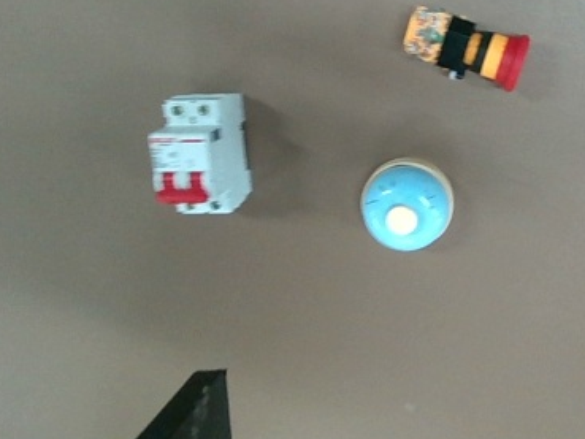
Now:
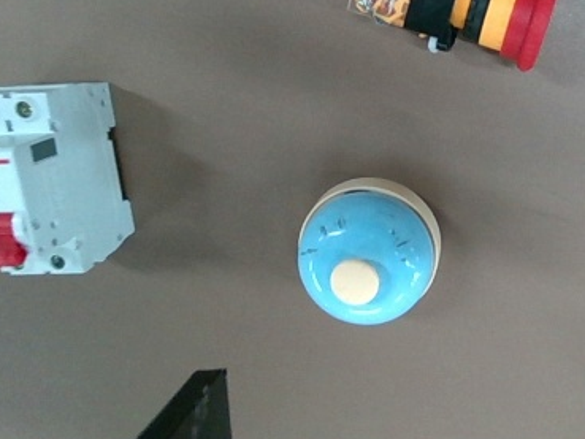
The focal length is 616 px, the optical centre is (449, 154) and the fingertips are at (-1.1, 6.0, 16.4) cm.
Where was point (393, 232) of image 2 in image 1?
[425, 190]
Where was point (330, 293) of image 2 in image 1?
[384, 228]
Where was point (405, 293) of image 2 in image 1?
[432, 230]
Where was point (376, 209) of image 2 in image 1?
[415, 177]
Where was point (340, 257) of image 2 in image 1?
[391, 205]
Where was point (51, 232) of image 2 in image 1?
[218, 185]
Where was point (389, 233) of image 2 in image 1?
[422, 191]
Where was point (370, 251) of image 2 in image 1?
[410, 201]
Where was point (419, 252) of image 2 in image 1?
[441, 204]
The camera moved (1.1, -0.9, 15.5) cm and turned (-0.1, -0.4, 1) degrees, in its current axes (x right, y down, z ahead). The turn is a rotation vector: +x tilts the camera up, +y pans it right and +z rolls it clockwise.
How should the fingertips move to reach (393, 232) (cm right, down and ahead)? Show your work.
Same point in image 1: (425, 190)
Lens distortion: small
Without the rotation = (425, 190) rotated by (0.1, 0.4, -1) degrees = (430, 189)
Disparity in y = 189 − 232 = -43 px
Pixels from centre = 189 − 154 = 35 px
Depth = (focal length × move down − pixels from centre × move ahead) / disparity = (616 × (-0.9) − 35 × 15.5) / (-43) = (-554.4 − 542.5) / (-43) = -1096.9 / (-43) = 25.5 cm
Right of the camera = (x − centre x) × depth / focal length = (393 − 449) × 25.5 / 616 = -2.3 cm
Down from the camera = (y − centre y) × depth / focal length = (232 − 154) × 25.5 / 616 = 3.2 cm
From the fingertips = (right, down, depth) − fingertips = (-2.3, 3.2, 25.5) − (-1.1, 6.0, 16.4) = (-1.2, -2.8, 9.1) cm
Between the fingers? no
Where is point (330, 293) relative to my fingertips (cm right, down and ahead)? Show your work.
Same point in image 1: (384, 228)
Lens distortion: small
Without the rotation = (384, 228) rotated by (0.1, 0.4, -1) degrees = (390, 228)
Disparity in y = 228 − 293 = -65 px
Pixels from centre = 228 − 154 = 74 px
Depth = (focal length × move down − pixels from centre × move ahead) / disparity = (616 × (-0.9) − 74 × 15.5) / (-65) = (-554.4 − 1147) / (-65) = -1701.4 / (-65) = 26.2 cm
Right of the camera = (x − centre x) × depth / focal length = (330 − 449) × 26.2 / 616 = -5.1 cm
Down from the camera = (y − centre y) × depth / focal length = (293 − 154) × 26.2 / 616 = 5.9 cm
From the fingertips = (right, down, depth) − fingertips = (-5.1, 5.9, 26.2) − (-1.1, 6.0, 16.4) = (-4.0, -0.1, 9.8) cm
Between the fingers? no
